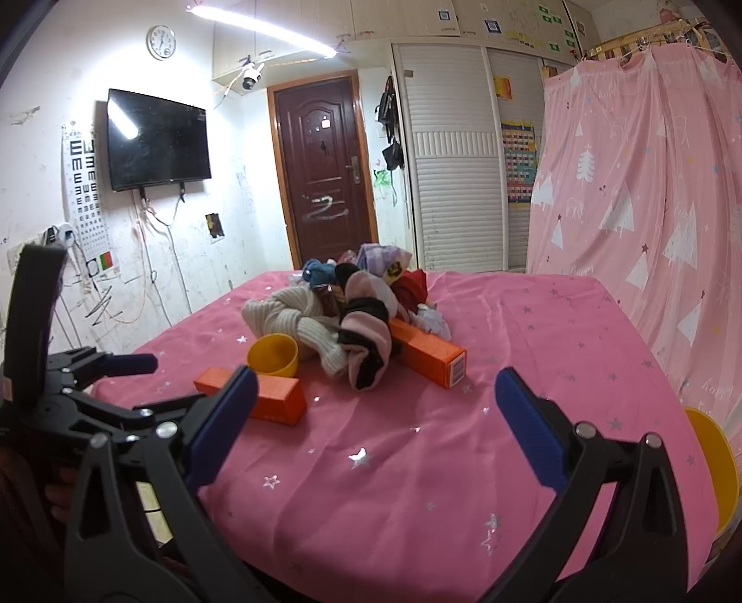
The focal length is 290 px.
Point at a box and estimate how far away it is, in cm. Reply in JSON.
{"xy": [436, 359], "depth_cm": 19.2}
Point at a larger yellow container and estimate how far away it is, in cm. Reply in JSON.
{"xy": [274, 355], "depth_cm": 21.9}
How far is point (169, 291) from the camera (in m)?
1.325
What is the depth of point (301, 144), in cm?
248.9
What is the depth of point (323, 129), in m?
2.434
